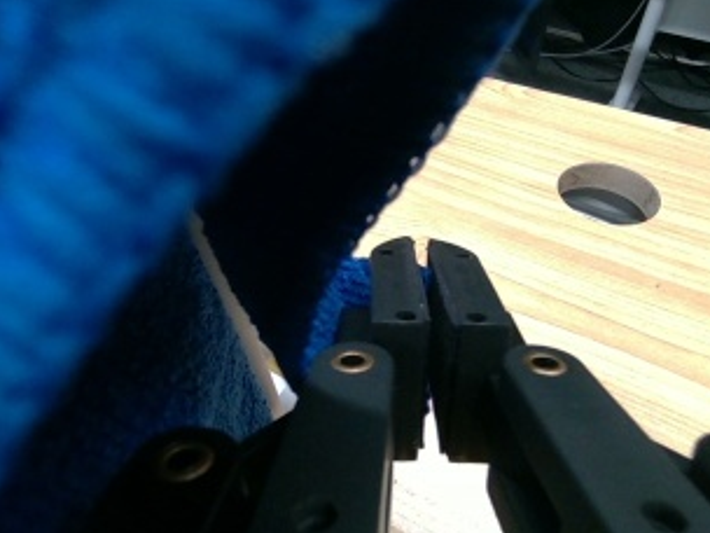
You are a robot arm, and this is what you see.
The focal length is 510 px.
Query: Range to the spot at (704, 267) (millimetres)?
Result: 215 mm.
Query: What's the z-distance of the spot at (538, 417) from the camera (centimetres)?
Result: 5.9 cm.
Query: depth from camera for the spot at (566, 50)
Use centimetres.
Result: 166.8 cm.
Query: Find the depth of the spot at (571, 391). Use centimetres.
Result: 6.3 cm.
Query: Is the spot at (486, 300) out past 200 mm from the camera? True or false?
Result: False.
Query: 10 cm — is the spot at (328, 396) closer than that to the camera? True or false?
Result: True.
